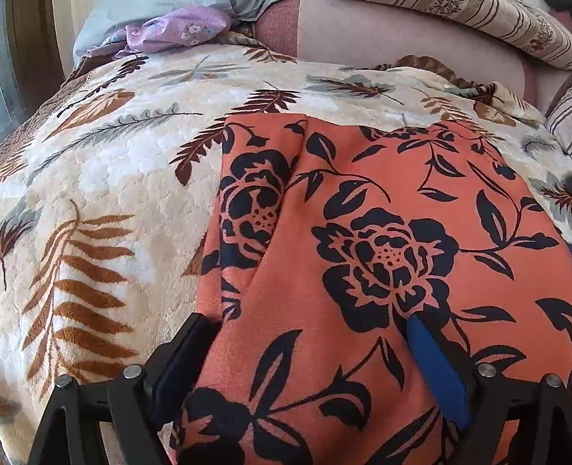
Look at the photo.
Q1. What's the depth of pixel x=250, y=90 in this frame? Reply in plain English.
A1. The depth at pixel x=250, y=90 is 31.5 cm.

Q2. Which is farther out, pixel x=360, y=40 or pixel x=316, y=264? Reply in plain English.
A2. Out of pixel x=360, y=40 and pixel x=316, y=264, the one further from the camera is pixel x=360, y=40.

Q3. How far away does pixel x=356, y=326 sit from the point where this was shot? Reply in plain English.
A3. The distance from the camera to pixel x=356, y=326 is 8.5 cm.

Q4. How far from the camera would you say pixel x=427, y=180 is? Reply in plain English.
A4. From the lens, pixel x=427, y=180 is about 13.8 cm away.

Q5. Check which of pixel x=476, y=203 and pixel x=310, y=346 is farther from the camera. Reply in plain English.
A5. Seen from the camera, of pixel x=476, y=203 and pixel x=310, y=346 the further one is pixel x=476, y=203.

